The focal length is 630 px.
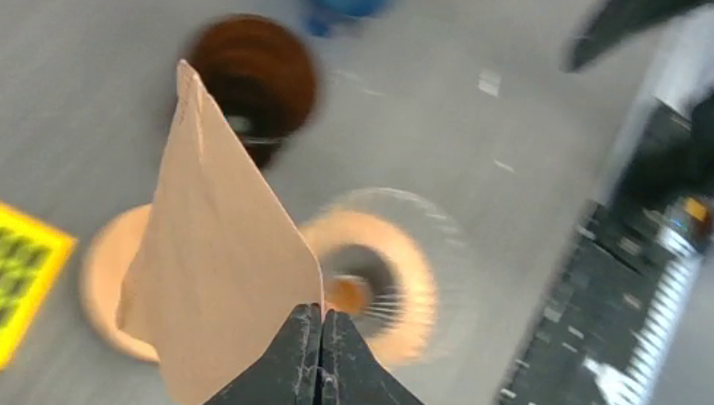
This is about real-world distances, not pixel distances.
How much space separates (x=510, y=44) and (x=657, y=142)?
191mm

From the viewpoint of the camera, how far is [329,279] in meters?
0.392

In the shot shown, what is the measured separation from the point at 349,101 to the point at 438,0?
0.164m

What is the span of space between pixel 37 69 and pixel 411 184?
330 mm

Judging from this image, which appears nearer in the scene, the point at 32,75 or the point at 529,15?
the point at 32,75

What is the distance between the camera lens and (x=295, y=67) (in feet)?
1.651

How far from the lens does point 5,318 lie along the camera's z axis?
1.328 ft

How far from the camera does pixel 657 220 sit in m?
0.665

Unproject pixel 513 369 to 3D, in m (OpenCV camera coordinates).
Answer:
(0.139, 0.149, 0.562)

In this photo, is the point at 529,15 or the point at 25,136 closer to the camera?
the point at 25,136

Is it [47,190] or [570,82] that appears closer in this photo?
[47,190]

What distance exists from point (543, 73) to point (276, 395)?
65.1cm

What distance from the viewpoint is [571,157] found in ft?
2.171

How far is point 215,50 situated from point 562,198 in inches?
14.43

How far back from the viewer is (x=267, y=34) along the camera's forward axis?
496 millimetres

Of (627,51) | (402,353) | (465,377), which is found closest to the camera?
(402,353)

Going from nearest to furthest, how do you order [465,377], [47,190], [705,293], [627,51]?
[47,190]
[465,377]
[705,293]
[627,51]

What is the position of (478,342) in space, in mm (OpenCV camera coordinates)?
(107, 125, 558)

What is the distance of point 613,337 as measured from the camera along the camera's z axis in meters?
0.605

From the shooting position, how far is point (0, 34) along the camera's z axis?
1.634 ft

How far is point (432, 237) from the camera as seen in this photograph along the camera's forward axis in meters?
0.575

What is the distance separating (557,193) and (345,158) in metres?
0.223

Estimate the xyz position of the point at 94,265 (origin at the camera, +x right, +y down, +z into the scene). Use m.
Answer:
(-0.187, 0.045, 0.437)
